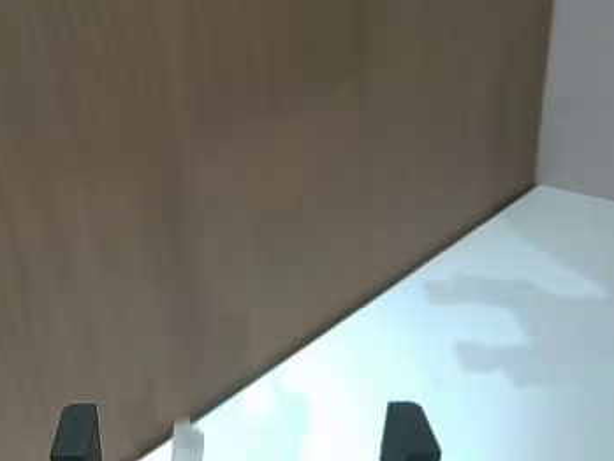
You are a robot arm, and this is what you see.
I want to know how far pixel 382,80 is from the camera. No need to be exact.
=> Somewhere near 0.54 meters.
I want to know how far pixel 333,231 is from the camera. No need to be exact.
=> Somewhere near 0.55 meters.
I want to know how far pixel 50,203 is from the camera. No need to be exact.
=> Somewhere near 0.35 meters.
I want to know how far pixel 549,458 is from the camera. No need to be exact.
=> Somewhere near 0.44 meters.
I want to know how far pixel 220,365 is from the camera. No need to be exact.
=> Somewhere near 0.49 meters.
I want to know how far pixel 241,336 is from the camera. No need to be exact.
=> Somewhere near 0.50 meters.
Is distance camera to pixel 264,171 smaller than 0.35 meters?
=> nope
